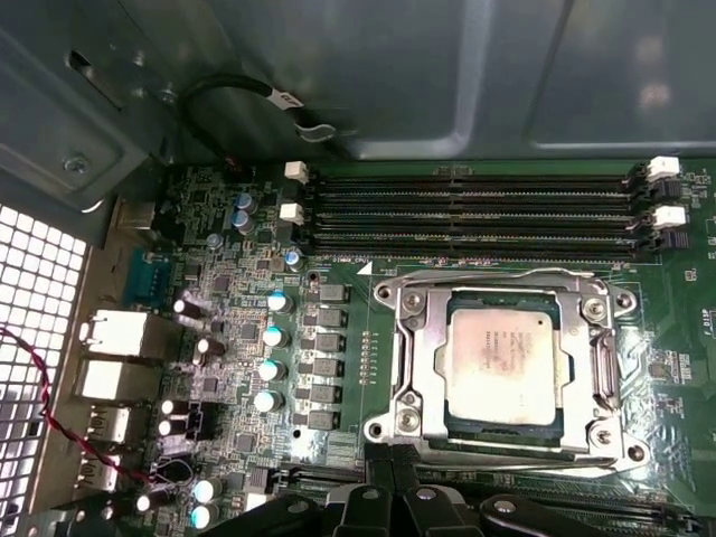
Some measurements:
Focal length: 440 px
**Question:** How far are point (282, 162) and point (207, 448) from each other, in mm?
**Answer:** 133 mm.

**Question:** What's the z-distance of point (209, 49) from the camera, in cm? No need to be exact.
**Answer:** 15 cm.

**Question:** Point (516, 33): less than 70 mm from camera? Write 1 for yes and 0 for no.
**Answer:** 0

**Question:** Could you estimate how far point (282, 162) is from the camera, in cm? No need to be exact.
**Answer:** 22 cm.

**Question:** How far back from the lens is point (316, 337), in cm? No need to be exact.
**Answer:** 18 cm.

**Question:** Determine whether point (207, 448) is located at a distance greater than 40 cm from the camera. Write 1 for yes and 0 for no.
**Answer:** 0

